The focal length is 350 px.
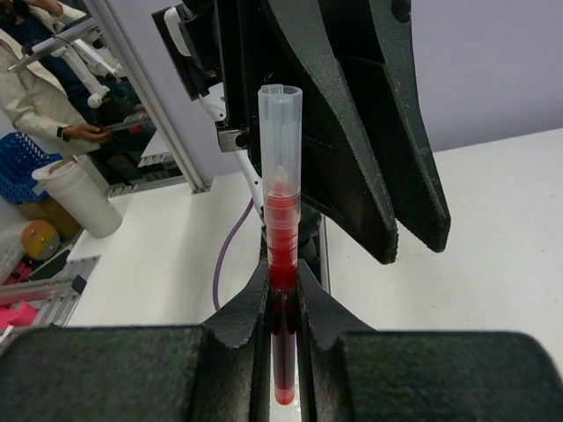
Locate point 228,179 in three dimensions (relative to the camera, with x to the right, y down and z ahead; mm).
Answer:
(-145, -88, 837)

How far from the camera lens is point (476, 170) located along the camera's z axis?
664mm

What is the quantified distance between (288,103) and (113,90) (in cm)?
156.6

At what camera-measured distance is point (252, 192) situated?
49.9cm

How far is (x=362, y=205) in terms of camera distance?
0.344 ft

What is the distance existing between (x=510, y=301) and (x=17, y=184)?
2469 millimetres

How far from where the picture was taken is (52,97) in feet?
4.722

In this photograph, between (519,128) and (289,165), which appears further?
(519,128)

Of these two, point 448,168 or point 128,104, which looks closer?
point 448,168

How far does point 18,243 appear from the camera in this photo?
1965mm

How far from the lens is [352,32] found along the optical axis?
4.84 inches

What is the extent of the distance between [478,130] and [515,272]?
14.54 inches

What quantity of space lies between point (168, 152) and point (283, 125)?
3.676ft

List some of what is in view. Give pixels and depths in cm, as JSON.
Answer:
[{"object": "red pen", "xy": [281, 229], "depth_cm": 10.8}]

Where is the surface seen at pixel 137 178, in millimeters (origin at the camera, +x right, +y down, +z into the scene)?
(-825, -205, 1887)

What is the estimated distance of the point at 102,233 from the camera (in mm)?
805

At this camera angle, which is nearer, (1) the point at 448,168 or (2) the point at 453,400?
(2) the point at 453,400

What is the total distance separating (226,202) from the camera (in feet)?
2.562
